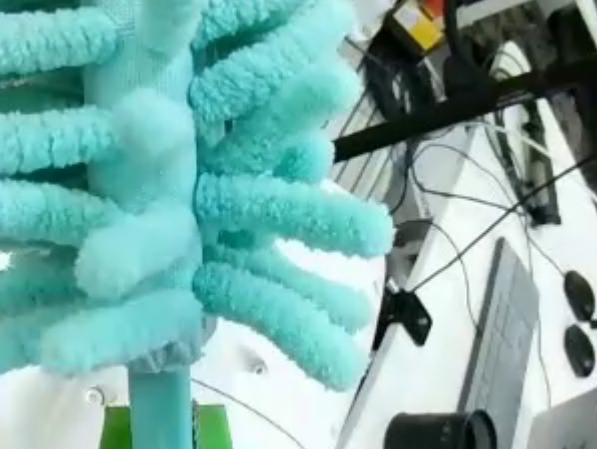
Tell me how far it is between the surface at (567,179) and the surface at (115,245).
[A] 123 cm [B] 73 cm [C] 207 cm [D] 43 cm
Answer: A
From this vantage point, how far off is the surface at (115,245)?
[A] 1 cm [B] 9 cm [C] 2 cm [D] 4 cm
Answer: B
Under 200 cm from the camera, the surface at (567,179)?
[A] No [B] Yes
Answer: B
